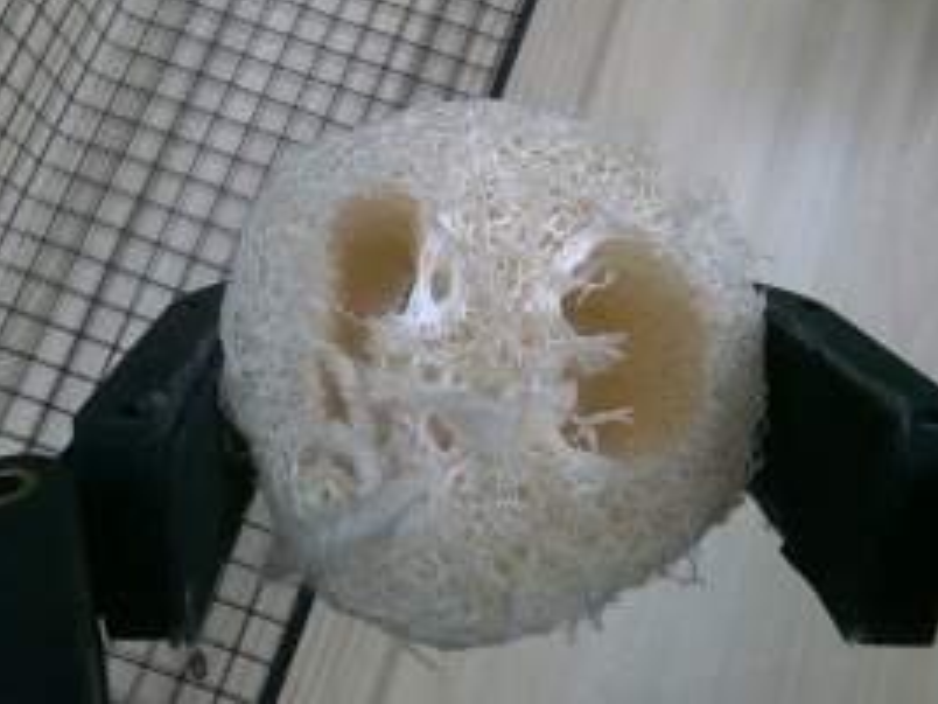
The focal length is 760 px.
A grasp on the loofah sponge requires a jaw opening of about 2.3 inches.
